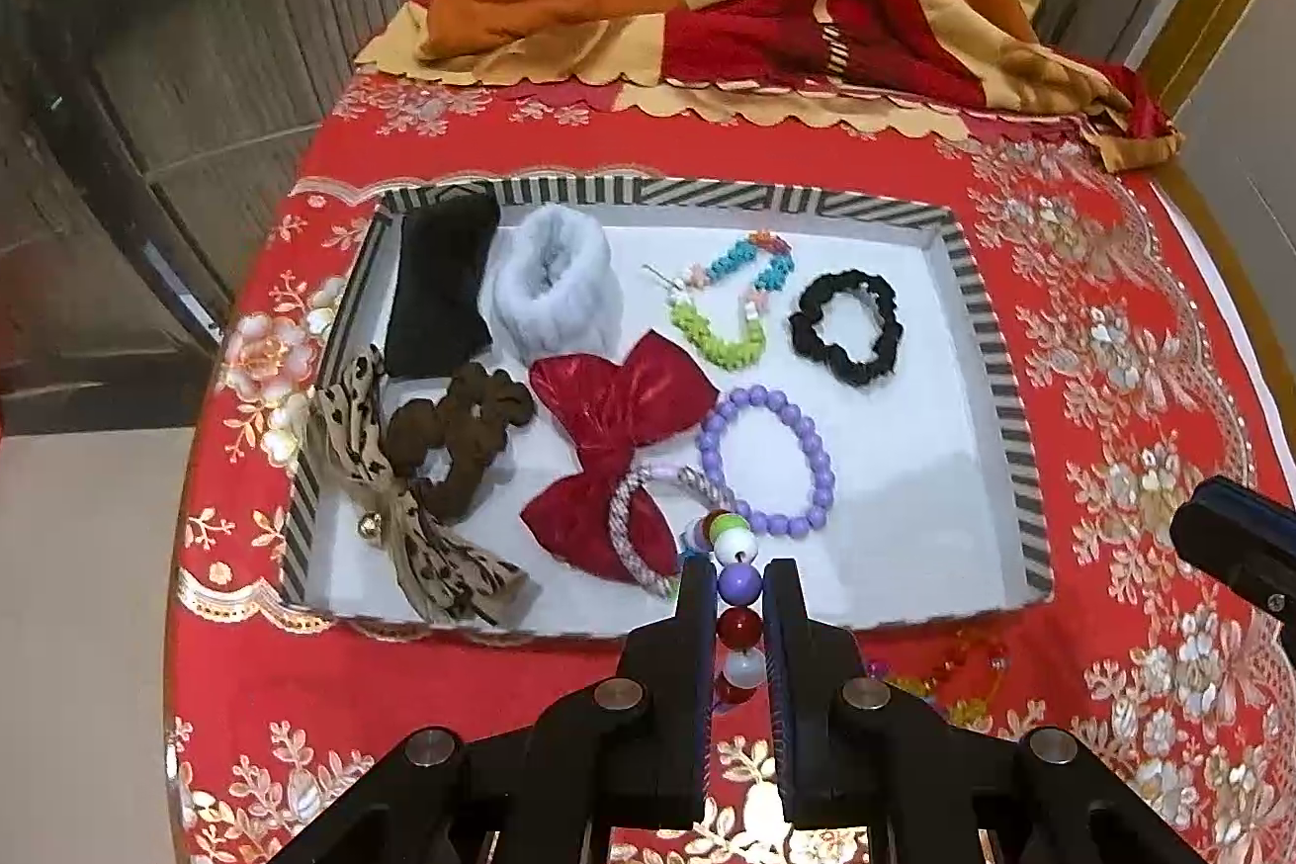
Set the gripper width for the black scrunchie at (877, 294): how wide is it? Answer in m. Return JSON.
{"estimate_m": 0.057}
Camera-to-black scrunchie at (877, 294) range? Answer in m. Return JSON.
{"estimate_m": 0.315}
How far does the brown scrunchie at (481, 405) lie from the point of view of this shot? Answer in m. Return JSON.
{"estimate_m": 0.257}
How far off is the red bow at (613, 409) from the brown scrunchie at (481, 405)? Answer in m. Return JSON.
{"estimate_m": 0.061}
